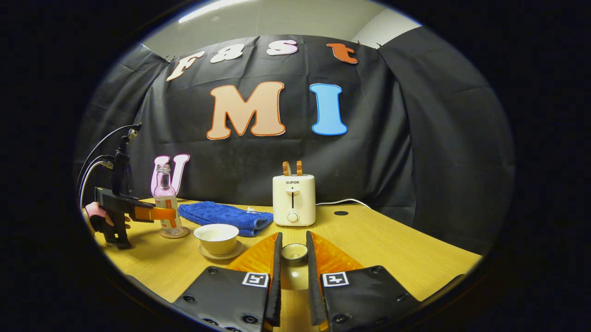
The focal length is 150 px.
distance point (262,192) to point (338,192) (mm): 374
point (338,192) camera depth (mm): 689
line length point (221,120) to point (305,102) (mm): 440
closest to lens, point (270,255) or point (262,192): point (270,255)
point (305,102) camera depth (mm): 678
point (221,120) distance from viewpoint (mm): 650
